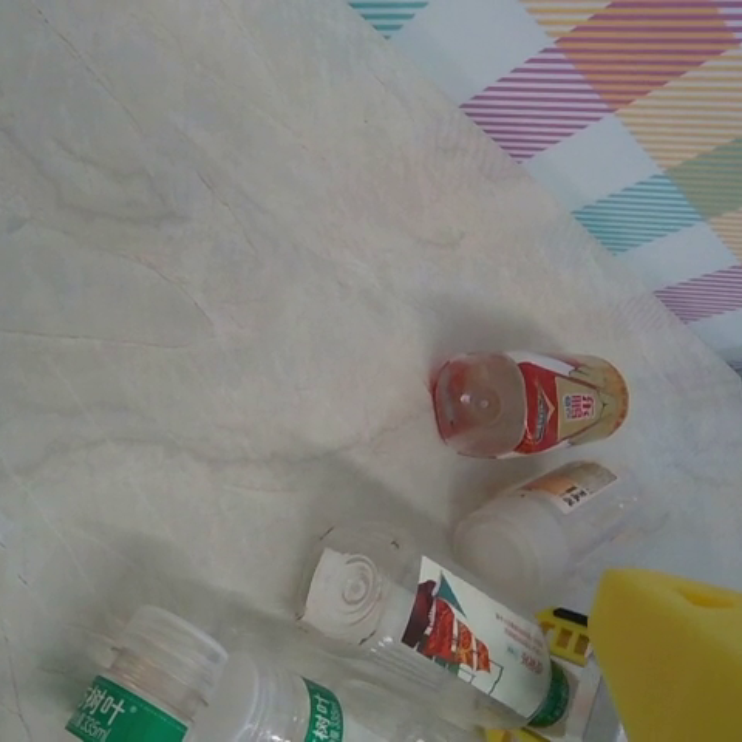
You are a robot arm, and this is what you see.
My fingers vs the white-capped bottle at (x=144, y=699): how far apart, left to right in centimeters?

left by 4.6 centimetres

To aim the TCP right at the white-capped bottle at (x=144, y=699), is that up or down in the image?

down

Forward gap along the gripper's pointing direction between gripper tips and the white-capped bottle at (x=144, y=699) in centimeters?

6.5 centimetres

